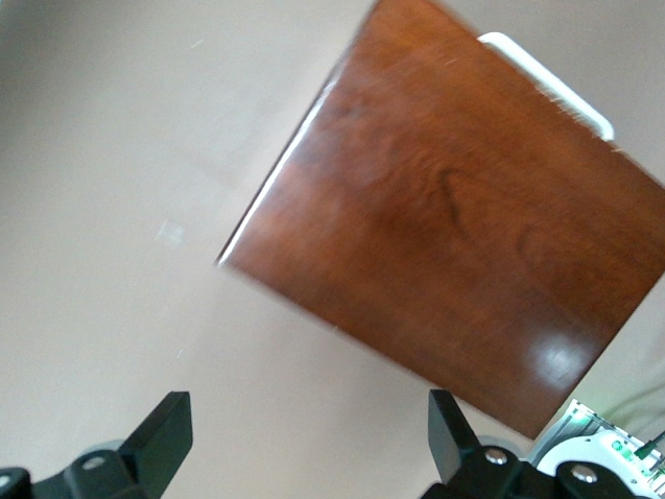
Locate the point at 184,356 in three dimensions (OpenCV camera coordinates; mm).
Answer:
(-202, 146, 550)

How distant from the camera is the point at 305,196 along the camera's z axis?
1.037 ft

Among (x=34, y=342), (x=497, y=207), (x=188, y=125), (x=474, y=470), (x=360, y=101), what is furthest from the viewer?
(x=34, y=342)

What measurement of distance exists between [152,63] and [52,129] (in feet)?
0.471

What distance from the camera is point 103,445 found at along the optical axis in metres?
0.565

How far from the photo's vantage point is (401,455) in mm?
613

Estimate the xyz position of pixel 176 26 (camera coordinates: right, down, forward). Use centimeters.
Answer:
(-18.1, -26.0, 47.2)

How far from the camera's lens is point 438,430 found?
0.134 meters

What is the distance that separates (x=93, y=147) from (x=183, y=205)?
123mm

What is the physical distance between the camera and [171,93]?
48.5cm

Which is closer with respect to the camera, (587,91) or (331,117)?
(331,117)

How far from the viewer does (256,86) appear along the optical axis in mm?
493

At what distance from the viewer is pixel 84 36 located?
465 mm

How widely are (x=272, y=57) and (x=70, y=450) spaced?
59.6cm

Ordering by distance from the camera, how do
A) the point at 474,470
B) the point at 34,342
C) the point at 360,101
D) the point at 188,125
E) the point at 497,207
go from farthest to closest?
1. the point at 34,342
2. the point at 188,125
3. the point at 497,207
4. the point at 360,101
5. the point at 474,470

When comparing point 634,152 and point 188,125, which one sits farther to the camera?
point 634,152

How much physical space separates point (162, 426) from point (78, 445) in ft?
1.876

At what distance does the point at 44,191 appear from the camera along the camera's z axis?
0.492 metres

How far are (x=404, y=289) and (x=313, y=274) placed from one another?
0.077 metres

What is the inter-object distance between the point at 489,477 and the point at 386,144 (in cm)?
25.7

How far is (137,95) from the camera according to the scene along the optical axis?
1.581ft

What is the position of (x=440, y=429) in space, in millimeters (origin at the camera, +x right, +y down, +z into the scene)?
(36, 60, 132)

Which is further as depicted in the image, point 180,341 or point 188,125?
point 180,341
